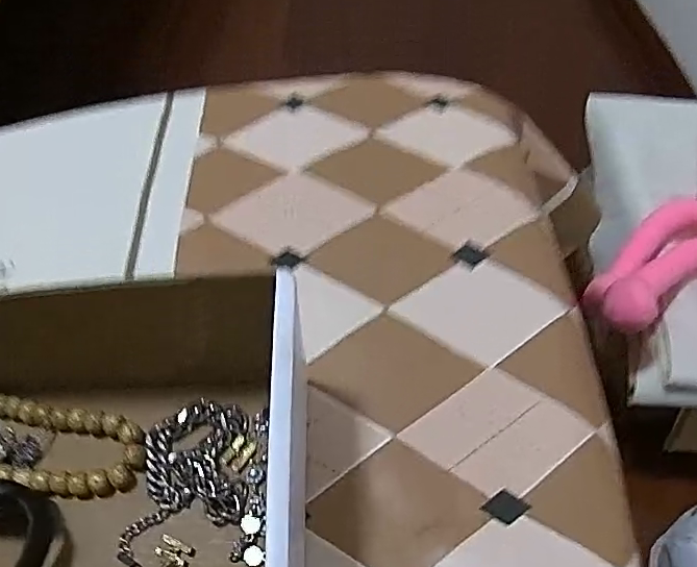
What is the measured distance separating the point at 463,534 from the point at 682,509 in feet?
1.812

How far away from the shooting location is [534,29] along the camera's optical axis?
1254mm

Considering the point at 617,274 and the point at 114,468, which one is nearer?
the point at 114,468

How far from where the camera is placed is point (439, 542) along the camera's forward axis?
214 millimetres

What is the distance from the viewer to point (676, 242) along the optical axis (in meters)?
0.614

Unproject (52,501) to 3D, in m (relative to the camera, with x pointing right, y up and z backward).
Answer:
(-0.118, -0.080, -0.224)

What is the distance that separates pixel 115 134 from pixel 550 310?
26.0cm

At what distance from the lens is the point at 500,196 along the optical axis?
31.6 cm

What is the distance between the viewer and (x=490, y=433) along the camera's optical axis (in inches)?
9.41

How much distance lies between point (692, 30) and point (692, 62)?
0.200 feet

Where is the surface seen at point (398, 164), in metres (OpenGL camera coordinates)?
(0.025, 0.063, -0.331)

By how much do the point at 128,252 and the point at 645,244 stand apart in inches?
19.33

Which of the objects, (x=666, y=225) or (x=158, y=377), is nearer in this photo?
(x=158, y=377)

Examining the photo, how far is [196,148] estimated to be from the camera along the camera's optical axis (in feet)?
1.131

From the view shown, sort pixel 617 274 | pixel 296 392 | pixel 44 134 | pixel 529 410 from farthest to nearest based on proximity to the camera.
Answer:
1. pixel 617 274
2. pixel 44 134
3. pixel 529 410
4. pixel 296 392

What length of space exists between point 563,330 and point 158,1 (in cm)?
139.8

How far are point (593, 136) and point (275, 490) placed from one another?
708 millimetres

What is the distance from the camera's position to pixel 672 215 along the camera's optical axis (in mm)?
613

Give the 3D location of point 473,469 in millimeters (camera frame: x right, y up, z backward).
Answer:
(47, -69, -230)

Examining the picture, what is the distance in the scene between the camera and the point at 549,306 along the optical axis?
0.902 feet

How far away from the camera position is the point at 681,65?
3.458ft

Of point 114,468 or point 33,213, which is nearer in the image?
point 114,468

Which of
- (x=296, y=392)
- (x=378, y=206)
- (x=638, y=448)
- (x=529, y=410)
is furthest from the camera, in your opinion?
(x=638, y=448)
